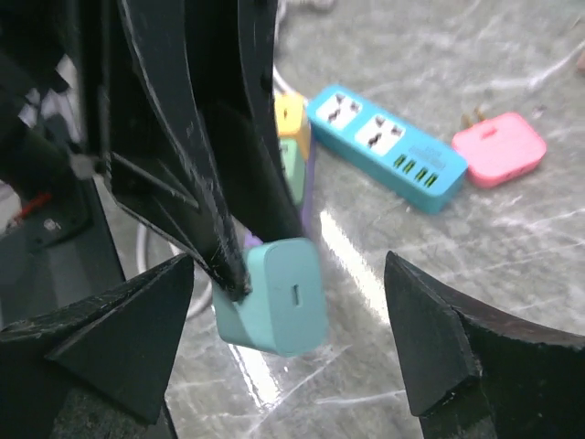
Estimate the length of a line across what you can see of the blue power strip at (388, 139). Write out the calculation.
True size ≈ 5.5 cm
Opposite edges: (366, 172), (401, 121)
Size in the image = √((401 − 366)² + (172 − 121)²) = 62 px
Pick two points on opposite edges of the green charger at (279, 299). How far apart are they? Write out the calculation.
True size ≈ 4.8 cm
Opposite edges: (215, 309), (324, 292)
Size in the image = √((324 − 215)² + (309 − 292)²) = 110 px
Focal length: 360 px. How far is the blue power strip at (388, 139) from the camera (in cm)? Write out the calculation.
Distance = focal length × true size ÷ size in the image = 360 × 5.5 ÷ 62 = 31.9 cm
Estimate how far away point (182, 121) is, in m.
0.127
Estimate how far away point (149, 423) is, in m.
0.108
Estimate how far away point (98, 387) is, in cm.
8.1
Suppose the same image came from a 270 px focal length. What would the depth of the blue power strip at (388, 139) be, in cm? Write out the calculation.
Distance = focal length × true size ÷ size in the image = 270 × 5.5 ÷ 62 = 24.0 cm
